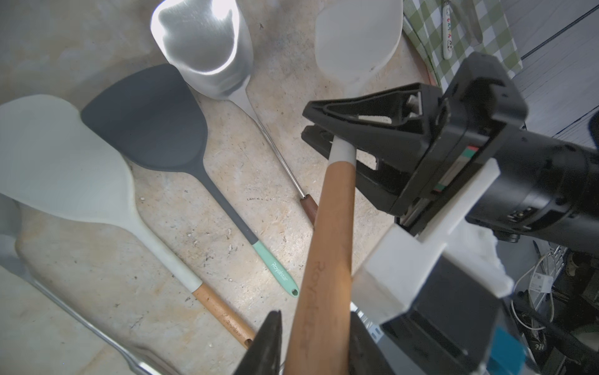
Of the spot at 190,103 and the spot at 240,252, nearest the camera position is the spot at 190,103.
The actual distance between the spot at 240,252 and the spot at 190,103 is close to 181 millimeters.
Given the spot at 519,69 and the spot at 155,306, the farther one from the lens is the spot at 519,69.
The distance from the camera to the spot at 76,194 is 203 millimeters.
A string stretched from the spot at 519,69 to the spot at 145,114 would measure 671 millimeters.
